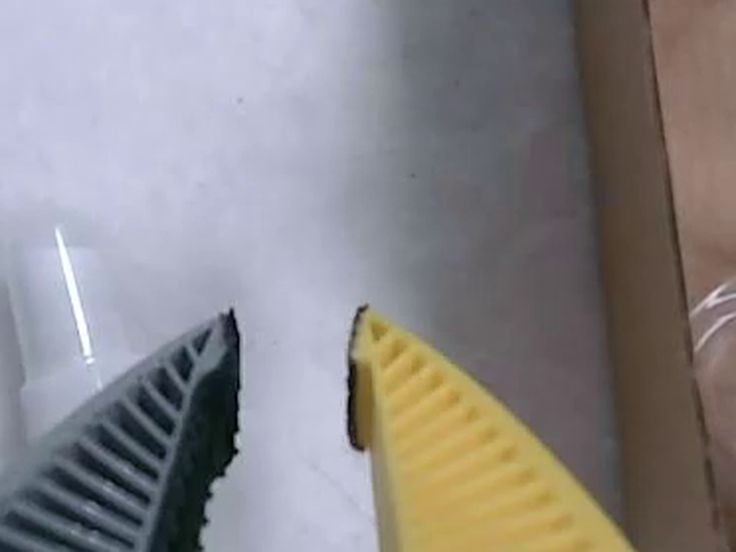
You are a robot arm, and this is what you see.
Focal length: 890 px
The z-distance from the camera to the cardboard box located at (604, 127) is 5.8 inches.
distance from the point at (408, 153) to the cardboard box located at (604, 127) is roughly 1.4 inches
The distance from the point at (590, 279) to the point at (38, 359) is 3.8 inches.
